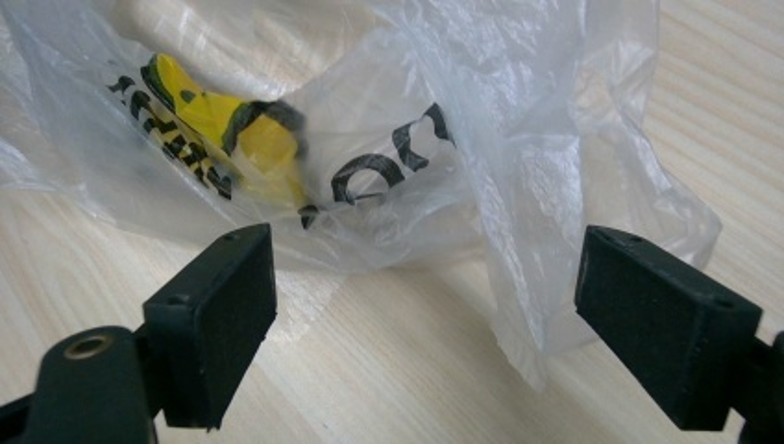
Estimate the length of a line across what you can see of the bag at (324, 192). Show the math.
Physical size ≈ 29.9 cm
Edges: (61, 192), (688, 192)
Apparent size = 688 - 61 = 627 px
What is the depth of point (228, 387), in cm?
7.3
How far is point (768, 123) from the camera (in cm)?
17.4
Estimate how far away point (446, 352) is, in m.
0.16
